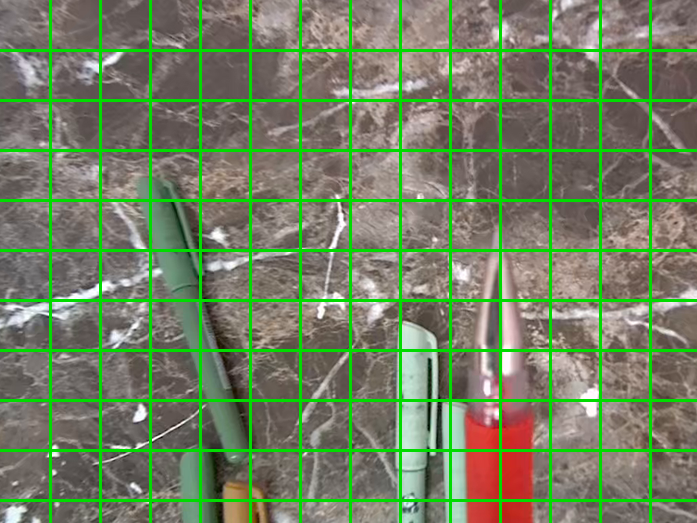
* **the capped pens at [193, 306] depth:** 0.27 m
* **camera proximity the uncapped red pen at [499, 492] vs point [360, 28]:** the uncapped red pen at [499, 492]
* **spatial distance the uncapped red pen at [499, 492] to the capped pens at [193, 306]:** 0.22 m
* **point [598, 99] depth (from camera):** 0.21 m
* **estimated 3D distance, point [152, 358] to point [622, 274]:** 0.23 m
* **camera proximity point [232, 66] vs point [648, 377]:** point [648, 377]
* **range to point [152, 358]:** 0.29 m
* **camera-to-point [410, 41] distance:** 0.26 m
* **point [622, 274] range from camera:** 0.20 m
